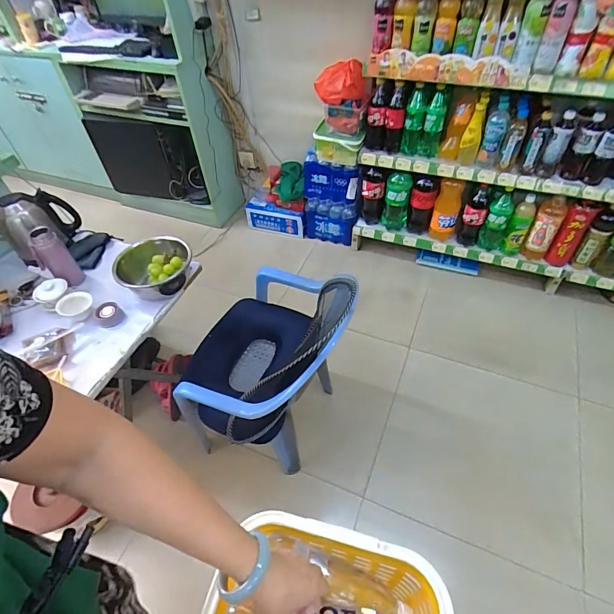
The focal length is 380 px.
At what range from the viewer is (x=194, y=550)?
359 mm

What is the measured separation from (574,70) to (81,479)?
1.48m

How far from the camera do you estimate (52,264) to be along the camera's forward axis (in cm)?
98.2

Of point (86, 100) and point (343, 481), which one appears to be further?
point (86, 100)

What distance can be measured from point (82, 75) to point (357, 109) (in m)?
1.30

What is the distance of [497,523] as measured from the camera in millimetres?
1105

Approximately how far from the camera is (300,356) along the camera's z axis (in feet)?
2.40

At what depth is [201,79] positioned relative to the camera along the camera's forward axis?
5.056 feet

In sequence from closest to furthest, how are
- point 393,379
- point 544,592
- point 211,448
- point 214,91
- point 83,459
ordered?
1. point 83,459
2. point 544,592
3. point 211,448
4. point 393,379
5. point 214,91

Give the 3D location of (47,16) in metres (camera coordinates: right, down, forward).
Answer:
(-1.128, -1.264, 1.652)

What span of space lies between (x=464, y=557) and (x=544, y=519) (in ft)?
0.82

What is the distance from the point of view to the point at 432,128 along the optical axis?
1.36 m

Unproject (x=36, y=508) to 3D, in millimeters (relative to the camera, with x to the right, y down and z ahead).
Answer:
(-714, 532, 1003)

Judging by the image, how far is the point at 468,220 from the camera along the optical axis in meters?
1.58

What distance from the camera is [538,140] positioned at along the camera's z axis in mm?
1269

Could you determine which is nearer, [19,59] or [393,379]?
[393,379]

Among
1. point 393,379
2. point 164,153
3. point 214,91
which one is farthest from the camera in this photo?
point 164,153

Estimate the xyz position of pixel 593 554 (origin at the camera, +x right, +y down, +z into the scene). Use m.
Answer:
(0.807, 0.698, 1.069)

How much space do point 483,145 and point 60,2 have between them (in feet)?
6.23

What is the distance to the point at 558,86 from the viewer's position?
111.9 cm

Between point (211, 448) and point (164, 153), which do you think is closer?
point (211, 448)

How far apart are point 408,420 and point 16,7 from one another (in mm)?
2372

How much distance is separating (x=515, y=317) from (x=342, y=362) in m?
0.74
